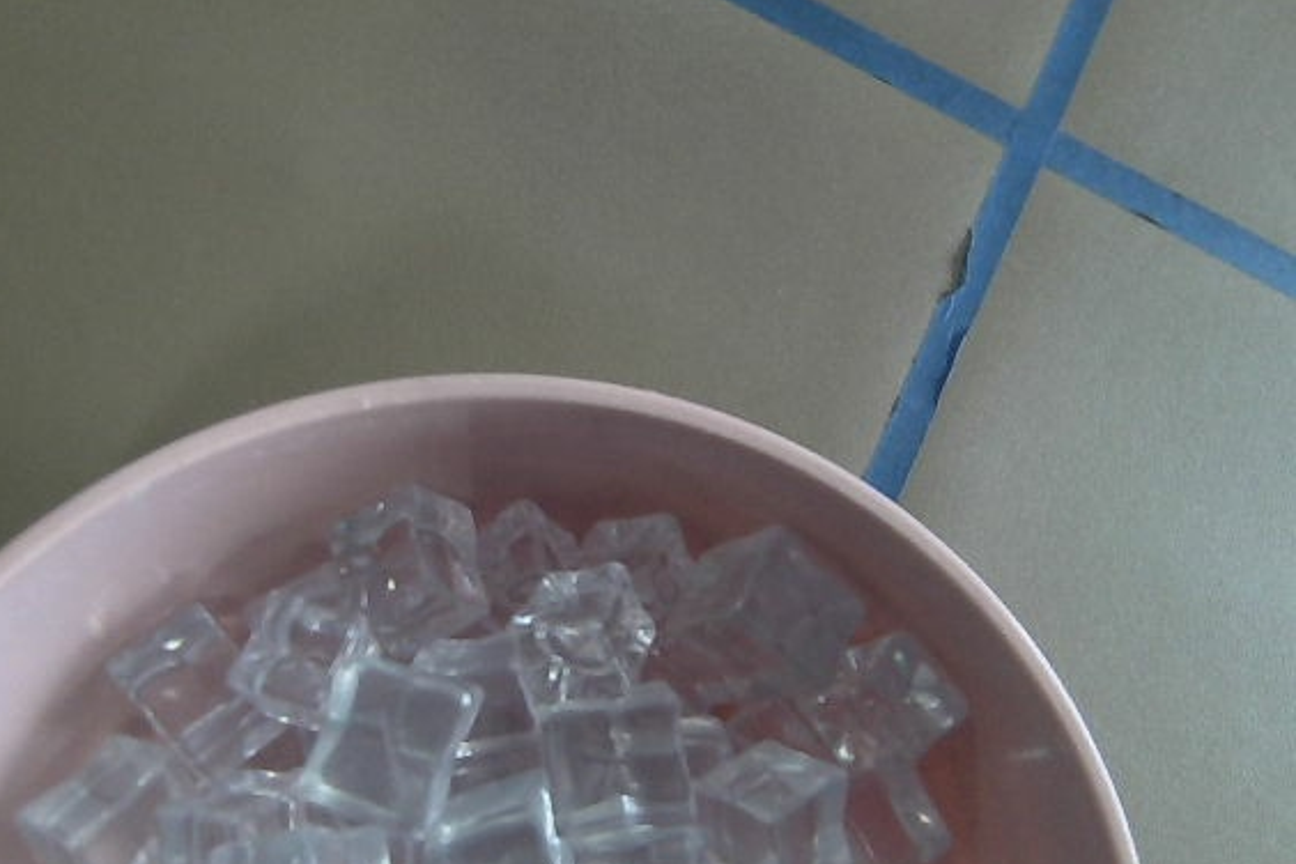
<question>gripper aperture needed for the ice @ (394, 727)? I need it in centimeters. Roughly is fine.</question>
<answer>2 centimeters</answer>
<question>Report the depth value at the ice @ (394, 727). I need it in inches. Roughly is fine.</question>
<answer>7 inches</answer>
